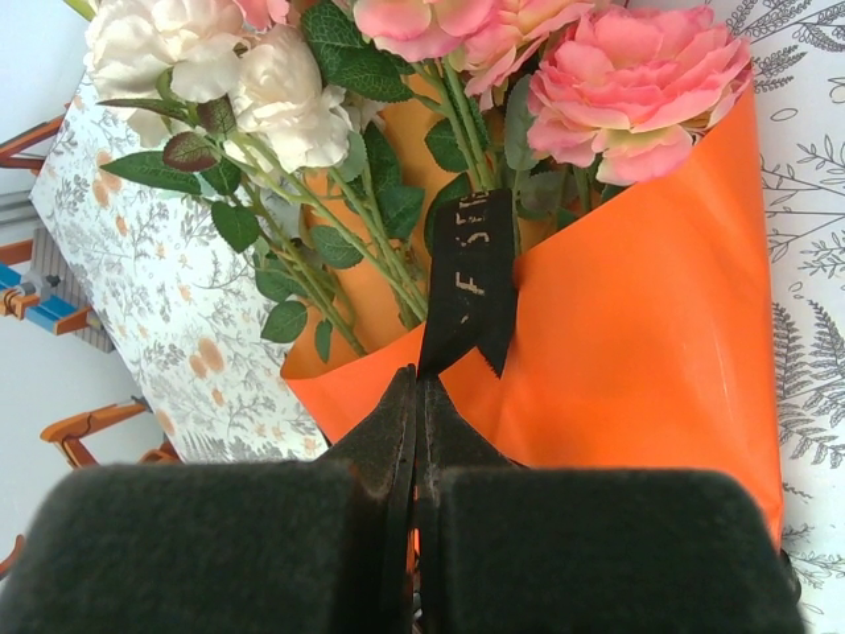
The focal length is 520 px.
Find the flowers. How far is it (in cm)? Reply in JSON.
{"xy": [634, 79], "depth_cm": 16.2}
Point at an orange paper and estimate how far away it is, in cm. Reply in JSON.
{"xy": [634, 344], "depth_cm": 20.9}
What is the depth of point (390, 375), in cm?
30.2
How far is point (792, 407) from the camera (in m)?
0.228
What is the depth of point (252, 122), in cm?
22.3
